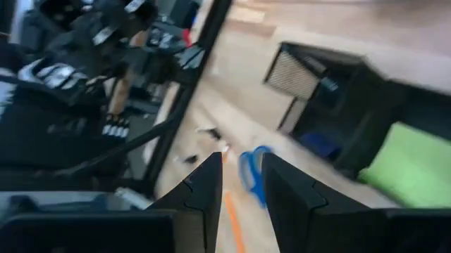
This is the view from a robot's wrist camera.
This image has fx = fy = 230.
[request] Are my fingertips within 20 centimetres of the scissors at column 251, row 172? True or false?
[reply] False
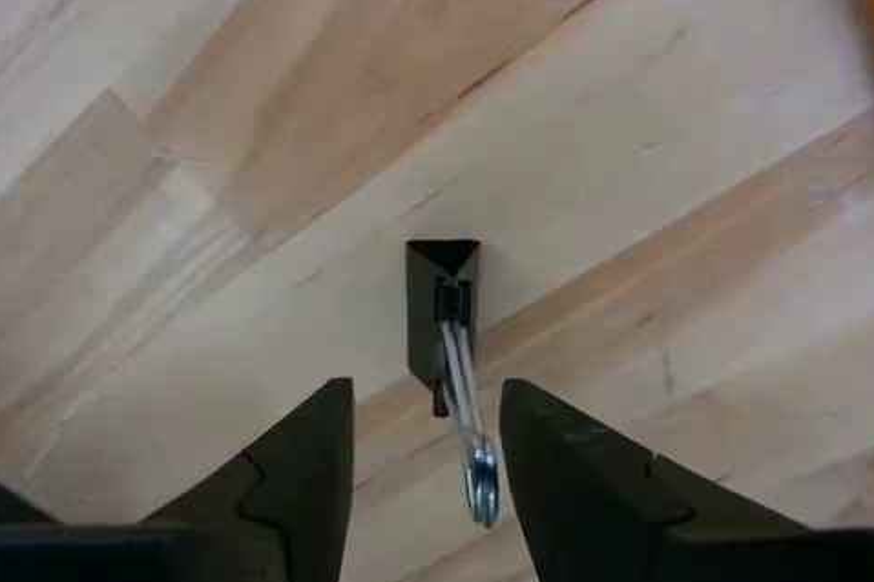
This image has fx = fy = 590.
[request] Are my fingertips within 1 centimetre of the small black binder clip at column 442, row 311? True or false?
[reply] False
